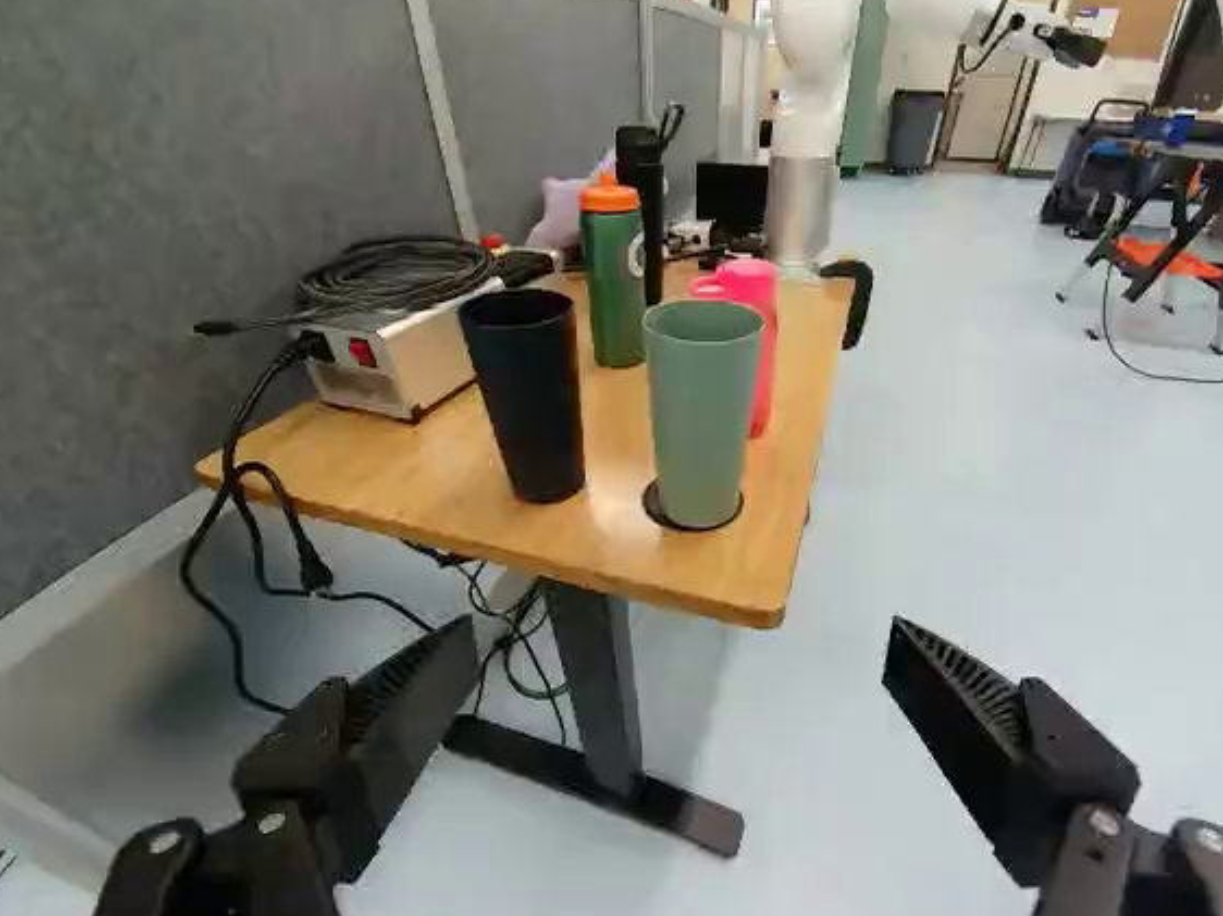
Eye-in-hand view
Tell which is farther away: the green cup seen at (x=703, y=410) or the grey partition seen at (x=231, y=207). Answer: grey partition
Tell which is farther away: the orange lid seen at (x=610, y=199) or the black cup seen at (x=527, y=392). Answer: orange lid
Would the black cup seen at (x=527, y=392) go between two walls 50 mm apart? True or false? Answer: False
